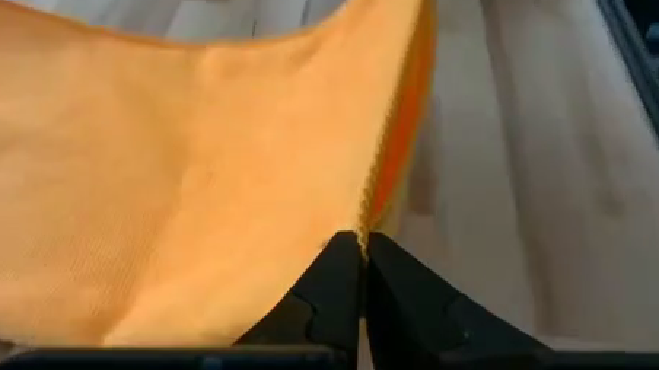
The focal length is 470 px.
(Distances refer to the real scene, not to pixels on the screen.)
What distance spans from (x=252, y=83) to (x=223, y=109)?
0.084 ft

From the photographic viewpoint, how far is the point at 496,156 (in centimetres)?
27.0

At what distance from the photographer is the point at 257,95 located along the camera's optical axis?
11.02 inches

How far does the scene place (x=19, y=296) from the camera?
20.5 cm

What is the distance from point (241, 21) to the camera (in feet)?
1.085

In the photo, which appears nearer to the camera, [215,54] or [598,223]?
[598,223]

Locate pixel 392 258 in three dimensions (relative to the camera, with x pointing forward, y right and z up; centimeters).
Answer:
(8.8, 1.2, -1.4)

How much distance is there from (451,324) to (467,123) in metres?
0.236

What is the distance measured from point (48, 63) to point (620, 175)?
352 mm

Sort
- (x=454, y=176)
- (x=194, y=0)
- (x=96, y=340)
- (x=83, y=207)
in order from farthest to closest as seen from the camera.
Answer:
(x=194, y=0) → (x=454, y=176) → (x=83, y=207) → (x=96, y=340)

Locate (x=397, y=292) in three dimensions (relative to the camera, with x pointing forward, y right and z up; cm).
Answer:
(7.5, 1.1, -1.7)

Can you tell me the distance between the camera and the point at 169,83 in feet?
0.940

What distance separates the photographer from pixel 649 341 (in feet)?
0.693

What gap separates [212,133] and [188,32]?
99 millimetres

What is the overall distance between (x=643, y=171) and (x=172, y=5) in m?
0.326

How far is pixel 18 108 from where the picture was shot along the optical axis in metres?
0.271

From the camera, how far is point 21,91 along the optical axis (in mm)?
279

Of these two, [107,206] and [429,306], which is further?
[107,206]

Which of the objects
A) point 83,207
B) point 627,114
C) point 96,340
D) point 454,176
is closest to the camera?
point 96,340

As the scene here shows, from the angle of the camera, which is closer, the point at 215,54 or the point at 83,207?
the point at 83,207

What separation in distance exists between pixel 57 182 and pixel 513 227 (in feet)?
0.773

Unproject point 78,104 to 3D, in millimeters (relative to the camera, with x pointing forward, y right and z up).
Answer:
(274, -148, 48)

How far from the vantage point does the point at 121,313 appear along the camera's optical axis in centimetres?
20.3
